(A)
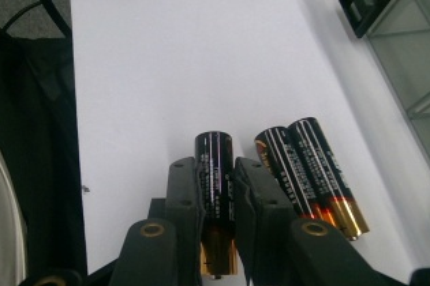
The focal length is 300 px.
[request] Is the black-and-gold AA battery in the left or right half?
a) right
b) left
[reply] a) right
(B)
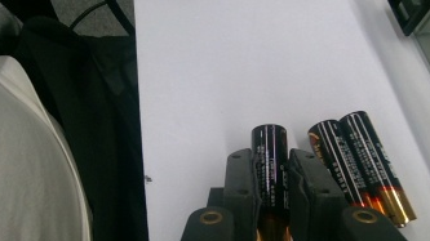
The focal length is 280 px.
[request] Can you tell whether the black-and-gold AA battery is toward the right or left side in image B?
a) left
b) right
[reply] b) right
